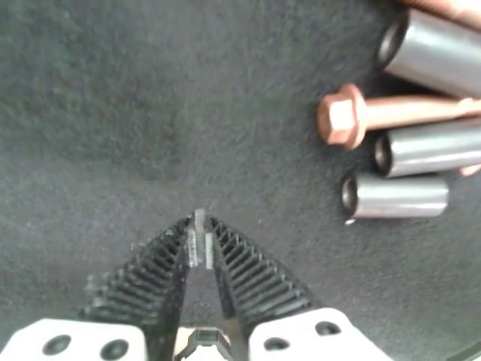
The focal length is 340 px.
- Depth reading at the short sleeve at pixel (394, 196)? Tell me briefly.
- The short sleeve at pixel (394, 196) lies at roughly 120 mm from the camera.
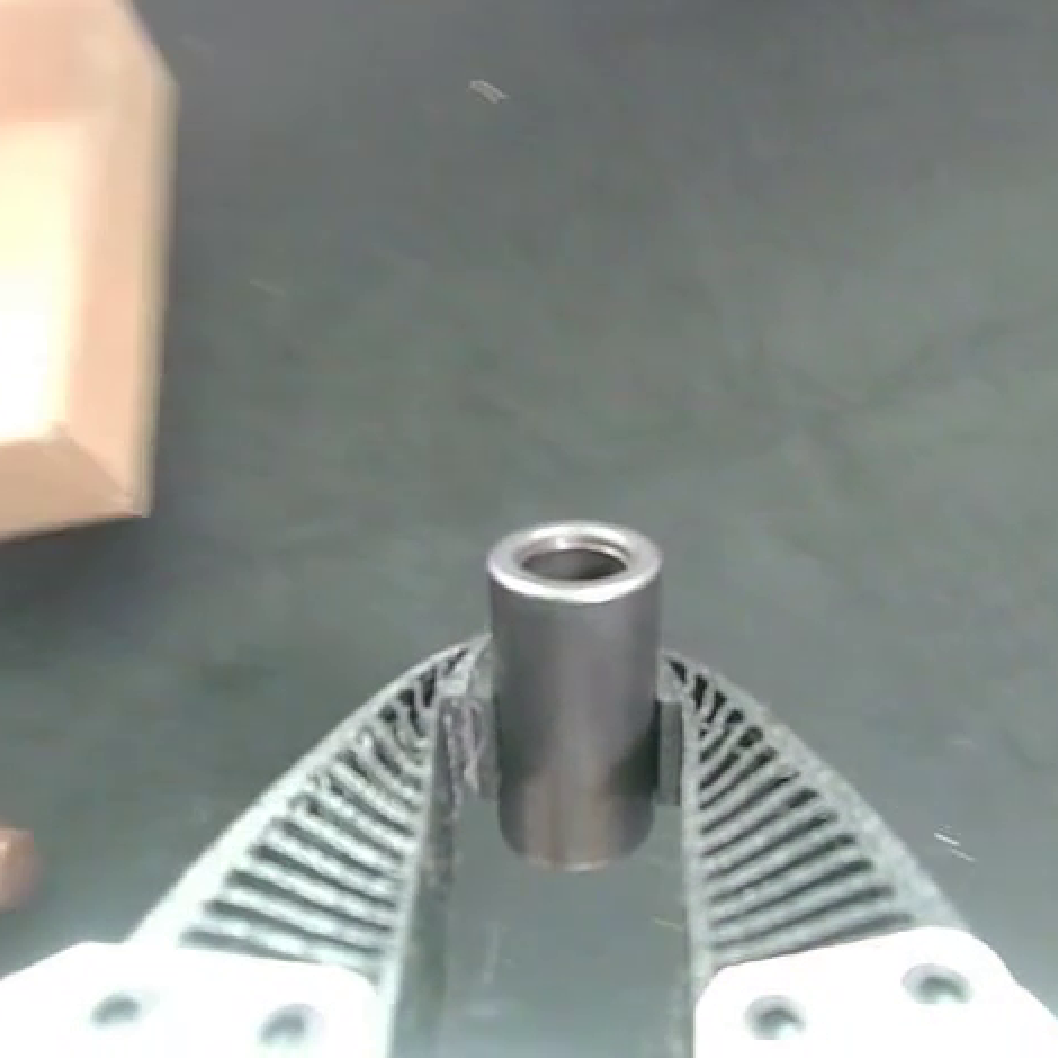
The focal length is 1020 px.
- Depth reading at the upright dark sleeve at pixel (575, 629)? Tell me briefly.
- The upright dark sleeve at pixel (575, 629) lies at roughly 110 mm from the camera.
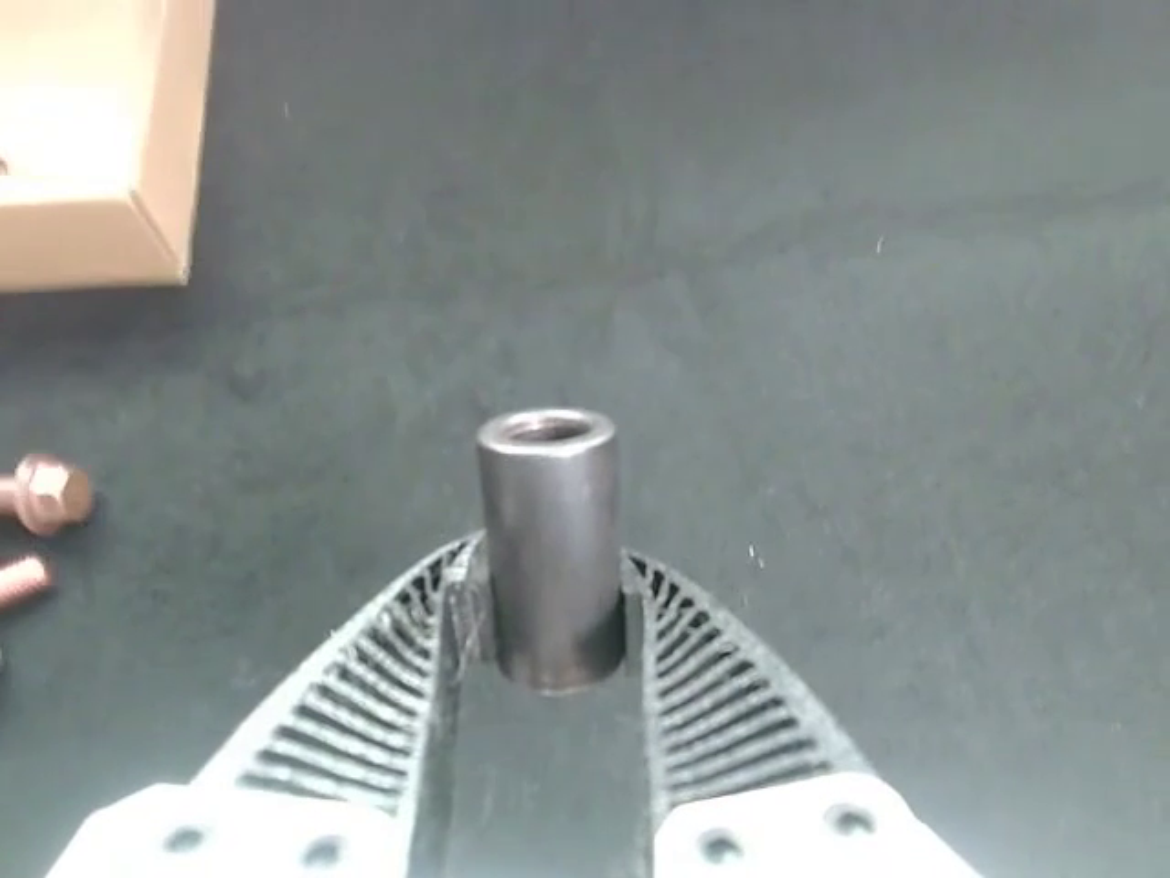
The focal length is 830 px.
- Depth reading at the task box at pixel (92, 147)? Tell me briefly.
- The task box at pixel (92, 147) lies at roughly 292 mm from the camera.
